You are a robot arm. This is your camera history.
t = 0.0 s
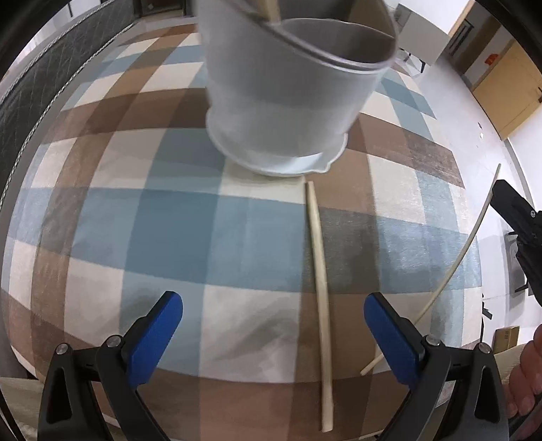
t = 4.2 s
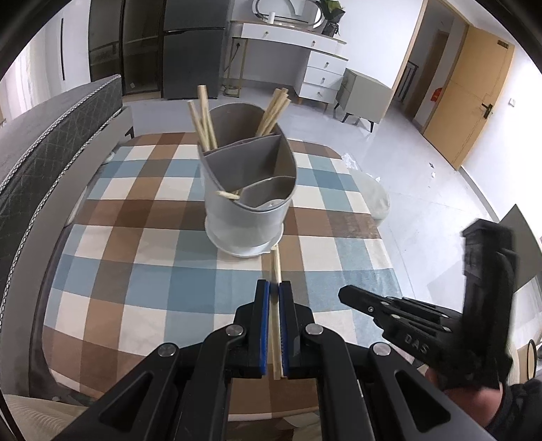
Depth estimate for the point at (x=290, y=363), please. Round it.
about 6 cm
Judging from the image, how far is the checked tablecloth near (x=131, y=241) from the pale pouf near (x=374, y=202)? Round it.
about 74 cm
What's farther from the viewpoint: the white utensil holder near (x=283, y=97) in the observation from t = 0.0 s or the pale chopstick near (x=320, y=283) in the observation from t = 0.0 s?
the pale chopstick
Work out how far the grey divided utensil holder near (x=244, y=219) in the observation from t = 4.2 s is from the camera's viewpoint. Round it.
about 23 cm
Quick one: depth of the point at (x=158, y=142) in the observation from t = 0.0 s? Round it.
about 16 cm
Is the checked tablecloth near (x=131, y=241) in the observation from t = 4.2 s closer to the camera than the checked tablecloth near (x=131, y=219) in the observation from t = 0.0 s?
no
